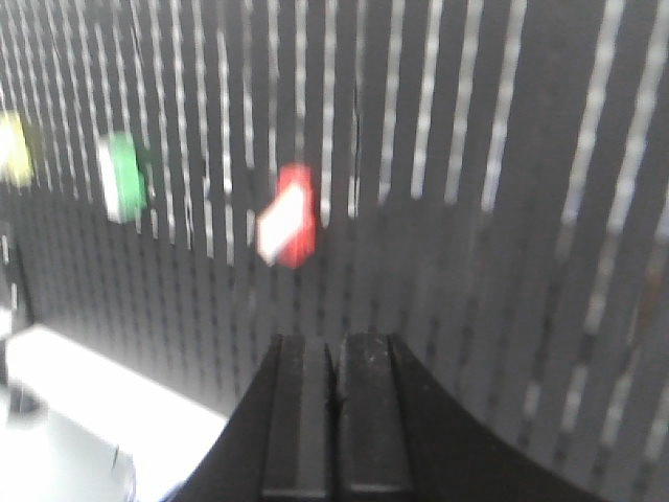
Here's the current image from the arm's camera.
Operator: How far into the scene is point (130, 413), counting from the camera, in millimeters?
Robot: It's roughly 381 millimeters from the lens.
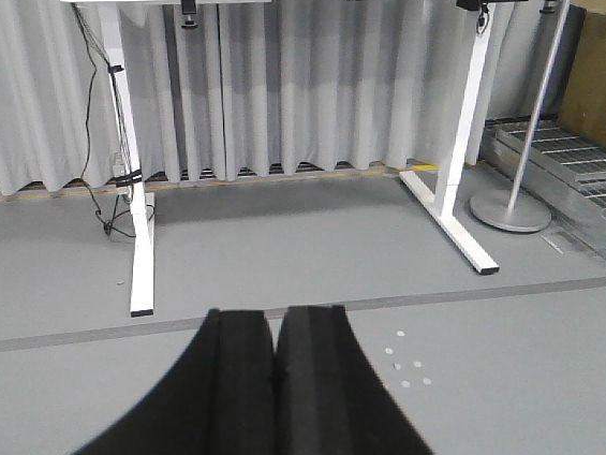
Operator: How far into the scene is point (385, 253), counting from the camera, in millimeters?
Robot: It's roughly 1715 millimeters from the lens.
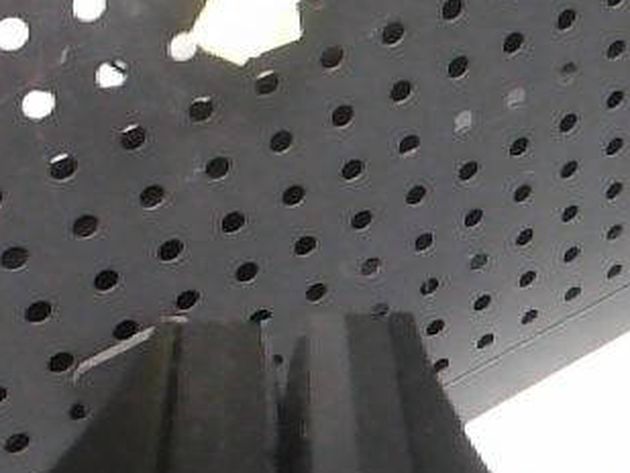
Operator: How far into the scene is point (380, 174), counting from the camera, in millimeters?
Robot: It's roughly 250 millimeters from the lens.
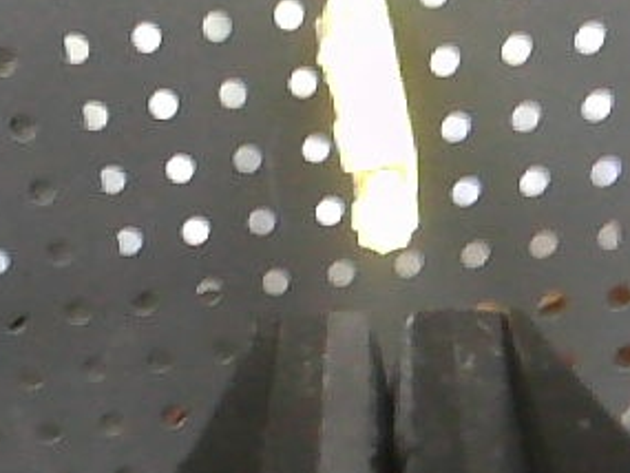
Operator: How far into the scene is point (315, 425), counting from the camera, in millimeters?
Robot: It's roughly 93 millimeters from the lens.
